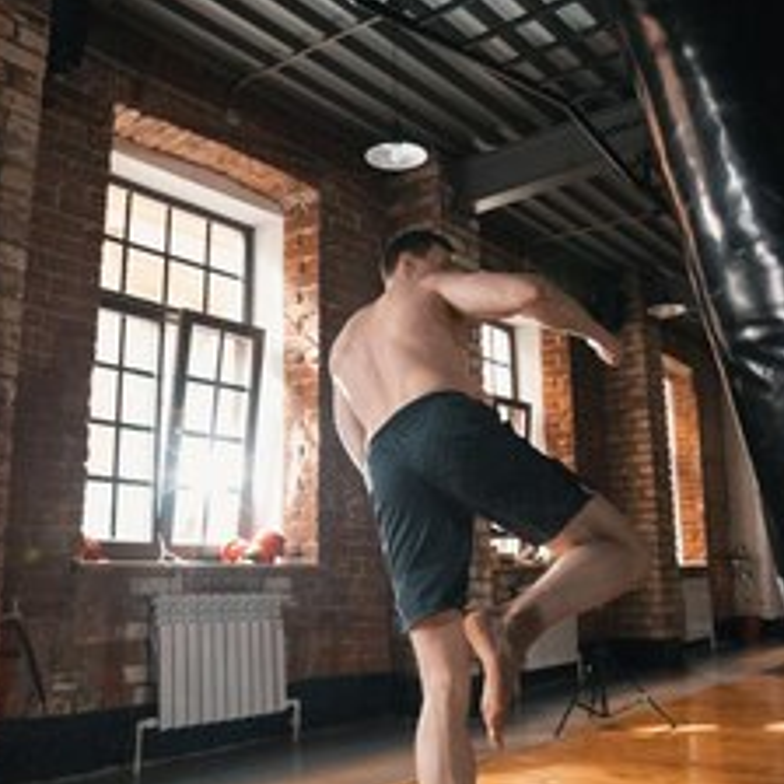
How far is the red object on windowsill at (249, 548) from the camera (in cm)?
493.4
